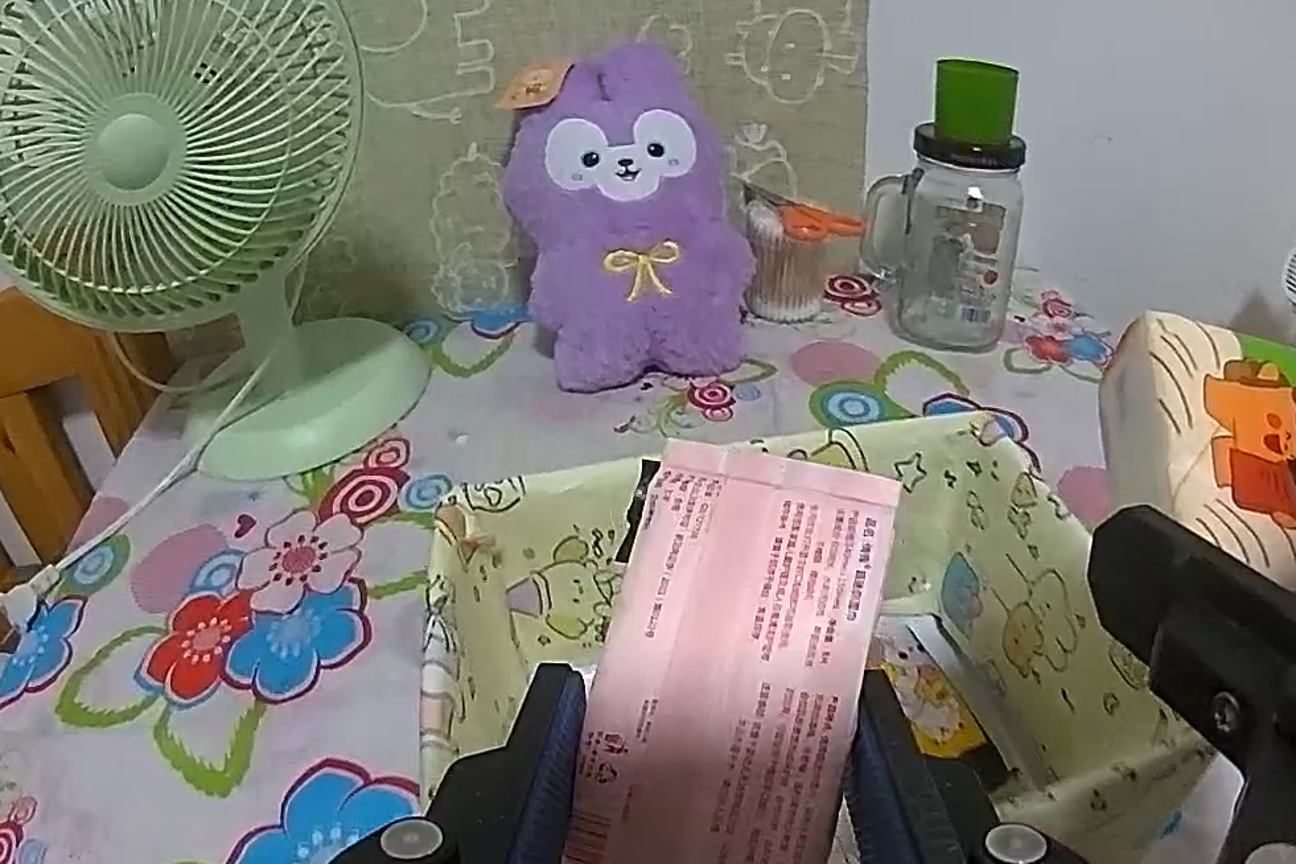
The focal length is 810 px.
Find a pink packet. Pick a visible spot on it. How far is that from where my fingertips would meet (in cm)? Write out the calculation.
Where the fingertips would meet: at (703, 688), depth ≈ 13.1 cm
Pink packet: at (720, 707), depth ≈ 10.9 cm
Forward = object depth - fingertip depth = 10.9 - 13.1 = -2.2 cm
Right of the fingertips ≈ 0.2 cm
Down from the fingertips ≈ -0.3 cm
Distance = √(forward² + right² + down²) = √((-2.2)² + 0.2² + (-0.3)²) = 2.2 cm
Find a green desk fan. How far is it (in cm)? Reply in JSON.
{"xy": [163, 86], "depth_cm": 26.0}
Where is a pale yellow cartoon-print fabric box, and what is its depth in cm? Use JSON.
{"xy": [992, 558], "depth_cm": 27.4}
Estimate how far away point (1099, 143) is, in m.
0.589
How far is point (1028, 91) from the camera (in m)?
0.555
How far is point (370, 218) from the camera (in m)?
0.532
